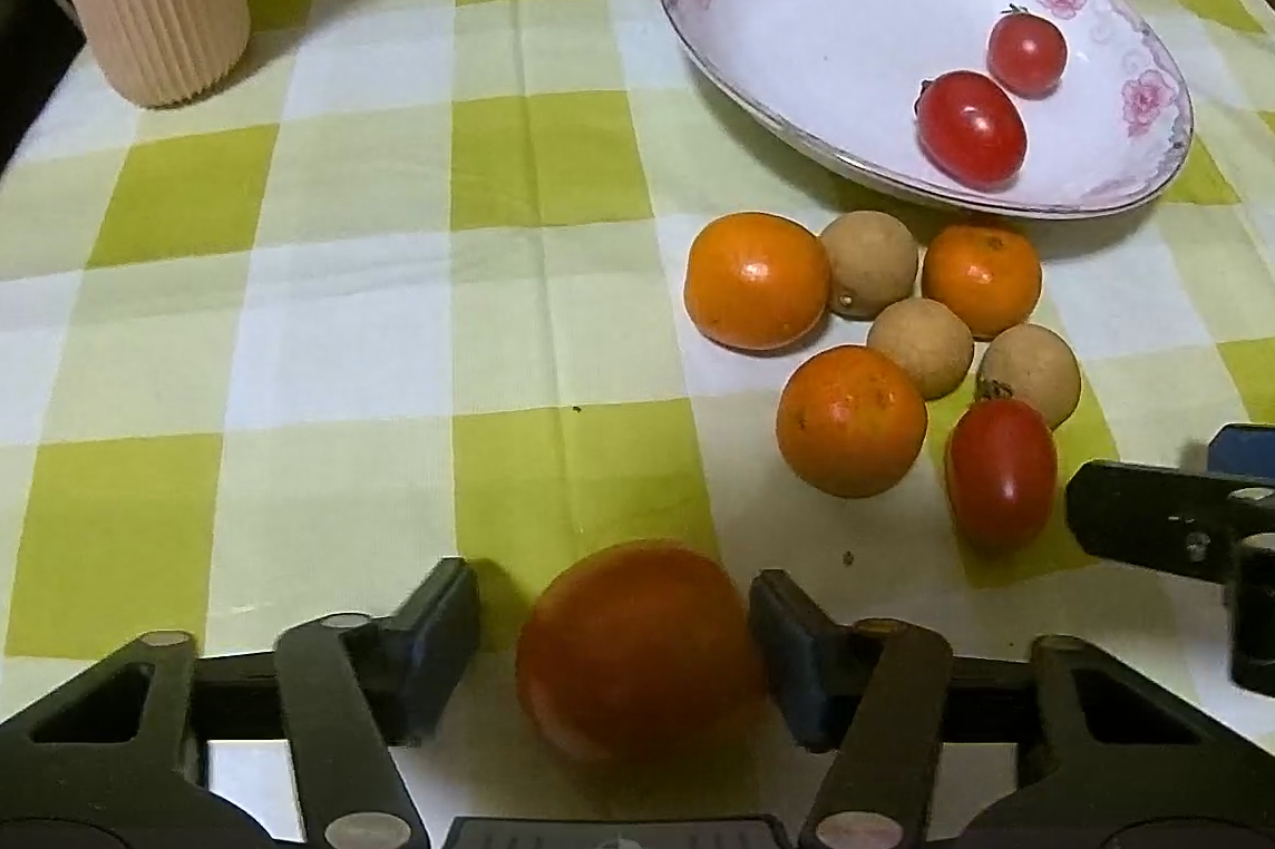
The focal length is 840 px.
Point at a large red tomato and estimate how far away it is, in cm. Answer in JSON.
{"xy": [639, 665], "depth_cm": 11.9}
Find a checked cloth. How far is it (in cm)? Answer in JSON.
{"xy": [354, 267], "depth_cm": 20.5}
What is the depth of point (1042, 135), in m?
0.23
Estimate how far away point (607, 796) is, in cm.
14.2
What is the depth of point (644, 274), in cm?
20.8
